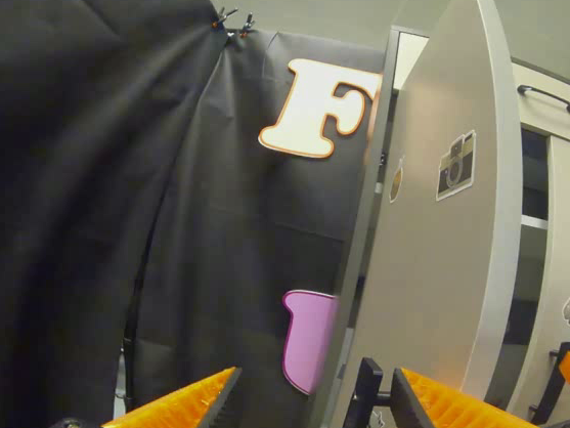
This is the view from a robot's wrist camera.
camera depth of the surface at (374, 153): 367 mm
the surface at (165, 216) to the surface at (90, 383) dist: 402 mm
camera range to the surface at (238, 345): 632 mm
